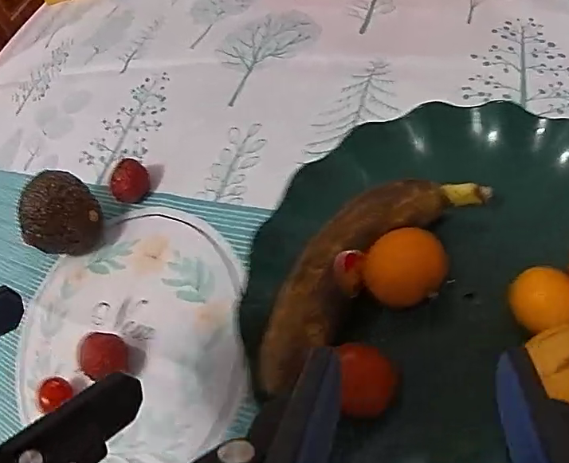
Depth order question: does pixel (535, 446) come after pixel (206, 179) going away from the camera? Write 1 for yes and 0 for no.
0
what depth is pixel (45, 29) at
~64.4 centimetres
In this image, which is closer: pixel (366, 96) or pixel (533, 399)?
Pixel (533, 399)
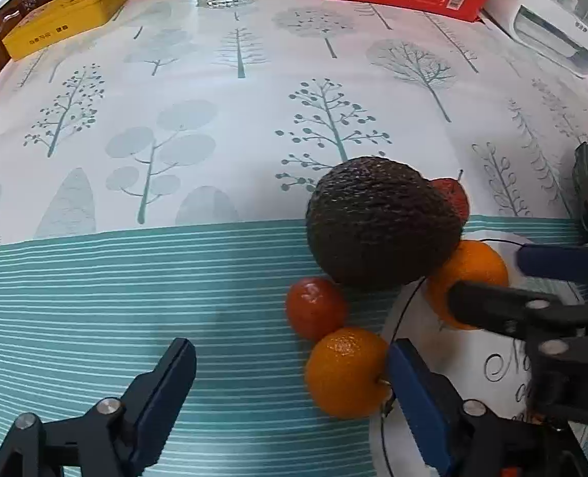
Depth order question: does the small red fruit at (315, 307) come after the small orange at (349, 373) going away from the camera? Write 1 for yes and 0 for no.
1
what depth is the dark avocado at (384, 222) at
~11.6 centimetres
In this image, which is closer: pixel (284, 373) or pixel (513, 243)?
Pixel (284, 373)
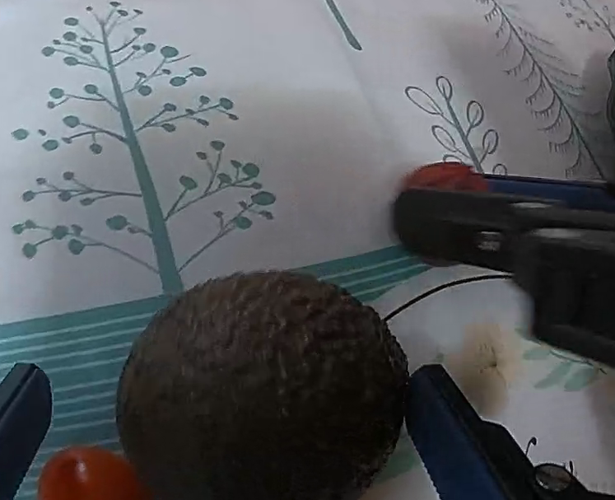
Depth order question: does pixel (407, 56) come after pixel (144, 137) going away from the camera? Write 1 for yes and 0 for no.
1
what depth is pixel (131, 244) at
~14.7 centimetres
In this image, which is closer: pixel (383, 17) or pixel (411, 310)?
Pixel (411, 310)
